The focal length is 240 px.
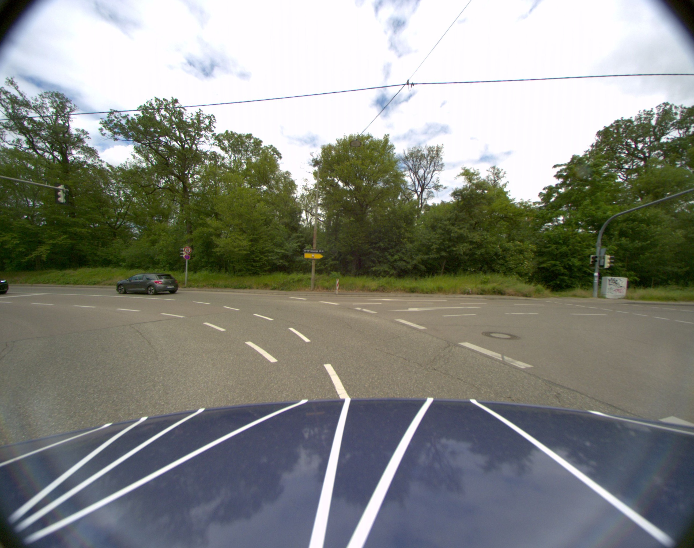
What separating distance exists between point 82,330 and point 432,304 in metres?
14.2

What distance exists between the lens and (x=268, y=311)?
10843 mm

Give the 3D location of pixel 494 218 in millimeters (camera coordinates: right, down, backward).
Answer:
(13818, -5515, -23008)

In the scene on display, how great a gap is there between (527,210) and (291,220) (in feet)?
74.5

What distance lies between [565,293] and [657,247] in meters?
7.03

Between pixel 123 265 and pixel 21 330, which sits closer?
pixel 21 330

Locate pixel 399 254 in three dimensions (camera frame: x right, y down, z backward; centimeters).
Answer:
(460, -198, -2215)

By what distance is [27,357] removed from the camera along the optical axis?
16.7ft

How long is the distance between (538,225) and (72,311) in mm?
36703

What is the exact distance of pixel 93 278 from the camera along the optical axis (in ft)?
74.9

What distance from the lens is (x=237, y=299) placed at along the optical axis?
15.0m

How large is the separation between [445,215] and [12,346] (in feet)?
79.0

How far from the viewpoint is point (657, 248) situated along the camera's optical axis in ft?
61.0

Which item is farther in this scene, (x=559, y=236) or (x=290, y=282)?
(x=559, y=236)

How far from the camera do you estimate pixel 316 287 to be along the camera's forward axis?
18697 millimetres

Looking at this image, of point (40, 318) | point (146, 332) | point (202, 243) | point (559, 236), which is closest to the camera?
point (146, 332)

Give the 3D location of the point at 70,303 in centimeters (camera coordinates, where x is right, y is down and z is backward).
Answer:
(-1464, 143, -1285)

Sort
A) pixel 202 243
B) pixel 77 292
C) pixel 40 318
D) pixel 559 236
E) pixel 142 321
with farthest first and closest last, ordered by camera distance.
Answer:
pixel 202 243, pixel 559 236, pixel 77 292, pixel 40 318, pixel 142 321

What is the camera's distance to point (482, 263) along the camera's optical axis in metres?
21.1

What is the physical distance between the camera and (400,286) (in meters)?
18.6

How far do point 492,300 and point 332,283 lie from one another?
11163 millimetres

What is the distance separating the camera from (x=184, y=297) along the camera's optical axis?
51.8ft

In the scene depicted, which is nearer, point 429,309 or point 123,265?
point 429,309
